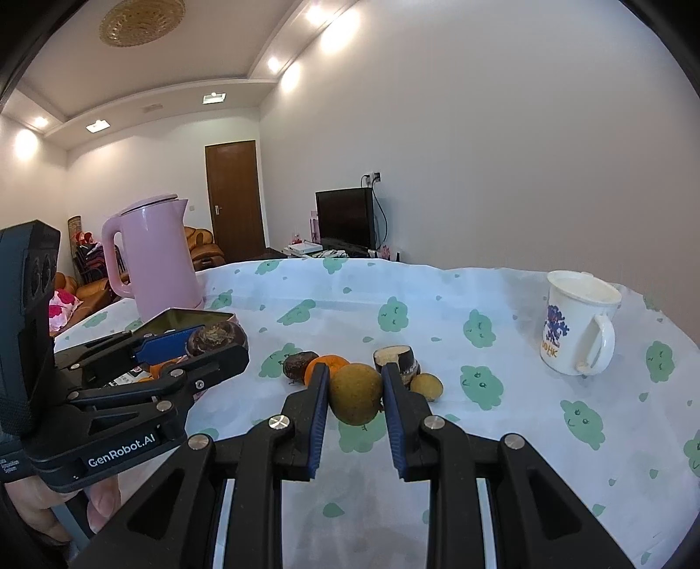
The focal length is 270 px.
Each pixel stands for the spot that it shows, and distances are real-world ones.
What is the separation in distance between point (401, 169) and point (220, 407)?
170.2cm

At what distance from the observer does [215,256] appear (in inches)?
122.41

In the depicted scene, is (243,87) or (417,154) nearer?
(417,154)

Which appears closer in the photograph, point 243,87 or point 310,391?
point 310,391

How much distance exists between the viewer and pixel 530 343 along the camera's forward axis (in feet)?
0.953

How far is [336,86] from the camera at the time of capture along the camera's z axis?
5.910 ft

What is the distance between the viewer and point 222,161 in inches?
140.66

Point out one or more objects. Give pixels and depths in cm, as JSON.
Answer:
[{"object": "white printed mug", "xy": [577, 324], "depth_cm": 20.1}, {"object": "small yellow fruit", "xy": [426, 386], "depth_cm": 22.2}, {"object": "table", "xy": [540, 430], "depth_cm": 16.9}, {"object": "yellow-brown round fruit", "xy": [355, 393], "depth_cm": 10.6}, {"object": "pink kettle", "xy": [153, 258], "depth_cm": 36.0}, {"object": "dark fruit", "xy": [297, 363], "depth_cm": 25.8}]

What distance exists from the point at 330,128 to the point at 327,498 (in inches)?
101.54

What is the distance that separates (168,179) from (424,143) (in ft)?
12.855

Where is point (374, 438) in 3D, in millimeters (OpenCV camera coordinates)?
(16, 108, 193)

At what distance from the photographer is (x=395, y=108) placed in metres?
1.416

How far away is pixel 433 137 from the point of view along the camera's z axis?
4.186ft

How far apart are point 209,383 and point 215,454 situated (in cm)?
6.8

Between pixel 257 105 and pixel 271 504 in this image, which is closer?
pixel 271 504

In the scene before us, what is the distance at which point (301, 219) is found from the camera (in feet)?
9.842

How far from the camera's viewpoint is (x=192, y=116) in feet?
9.906

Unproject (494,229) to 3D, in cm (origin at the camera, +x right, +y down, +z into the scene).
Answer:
(69.7, -35.8, 116.6)
